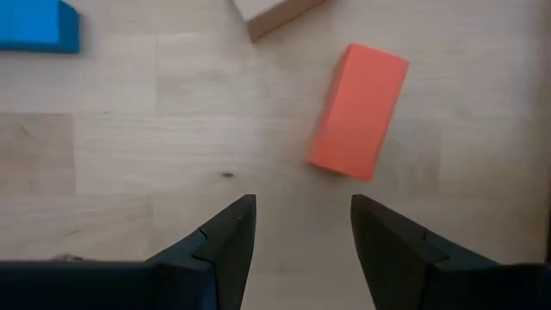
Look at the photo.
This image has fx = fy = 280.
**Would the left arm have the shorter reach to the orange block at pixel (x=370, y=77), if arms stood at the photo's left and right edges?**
no

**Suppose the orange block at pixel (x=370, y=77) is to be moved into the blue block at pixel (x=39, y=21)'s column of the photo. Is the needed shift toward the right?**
no

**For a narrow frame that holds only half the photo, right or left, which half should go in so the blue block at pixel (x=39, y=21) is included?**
left

